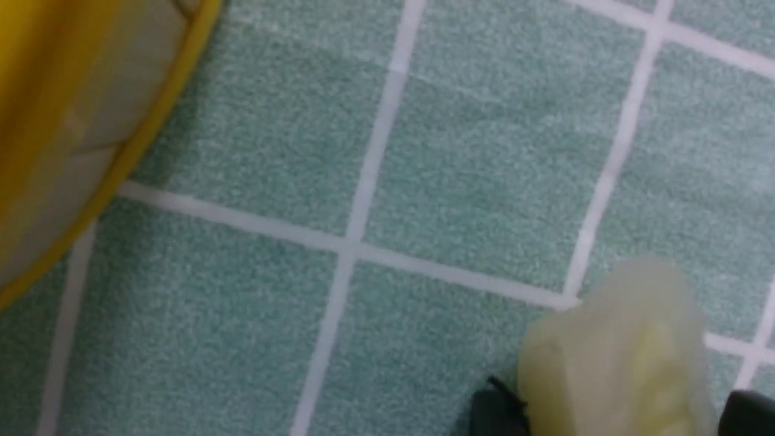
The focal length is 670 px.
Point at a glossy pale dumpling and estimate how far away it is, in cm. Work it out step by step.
Pixel: (612, 360)
Edges: (529, 415), (707, 392)
Size in the image = √((707 - 529)² + (415 - 392)²) = 179 px
Physical size ≈ 2.9 cm
Distance = focal length · physical size / size in the image = 670 · 2.9 / 179 = 10.9 cm
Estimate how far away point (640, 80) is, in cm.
11.0
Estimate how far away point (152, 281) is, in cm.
10.5
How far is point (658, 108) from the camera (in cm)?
11.2
